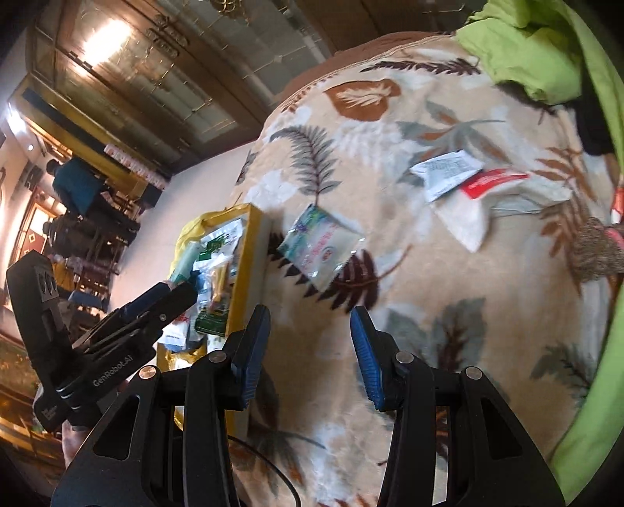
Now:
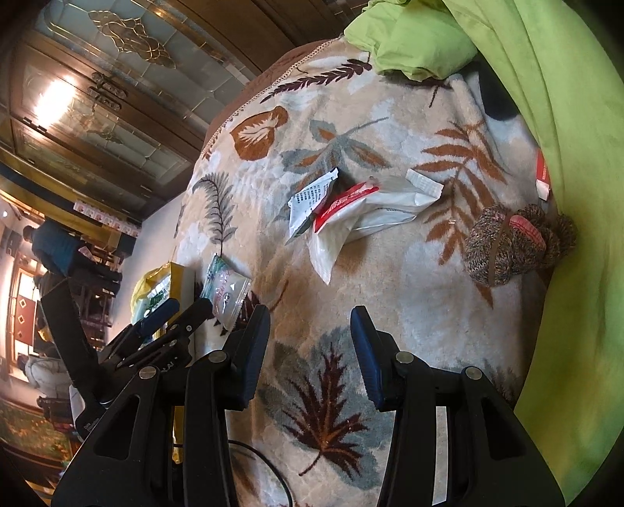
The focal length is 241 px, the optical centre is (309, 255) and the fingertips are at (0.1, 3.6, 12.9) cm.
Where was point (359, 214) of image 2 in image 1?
[503, 194]
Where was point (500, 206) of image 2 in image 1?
[598, 219]
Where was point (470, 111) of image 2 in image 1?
[574, 140]
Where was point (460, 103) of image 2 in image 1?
[566, 130]
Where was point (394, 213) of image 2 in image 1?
[525, 203]
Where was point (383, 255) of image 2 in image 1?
[509, 238]
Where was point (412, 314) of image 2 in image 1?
[528, 295]
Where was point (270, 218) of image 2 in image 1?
[392, 179]
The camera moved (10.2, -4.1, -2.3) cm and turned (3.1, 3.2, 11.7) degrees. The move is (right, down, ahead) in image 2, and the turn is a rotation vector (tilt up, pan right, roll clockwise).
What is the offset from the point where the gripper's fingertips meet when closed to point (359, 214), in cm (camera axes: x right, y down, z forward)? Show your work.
Match in image 1: (503, 194)
Lens distortion: too large to triangulate
Depth ≈ 17.2 cm
Right of the camera ≈ 3.7 cm
Down from the camera ≈ -3.0 cm
From the fingertips = (right, down, depth) - fingertips = (3.7, -3.0, 17.2) - (0.1, 3.6, 12.9) = (3.6, -6.6, 4.3) cm
If I closed now, would that point be between the fingertips? no
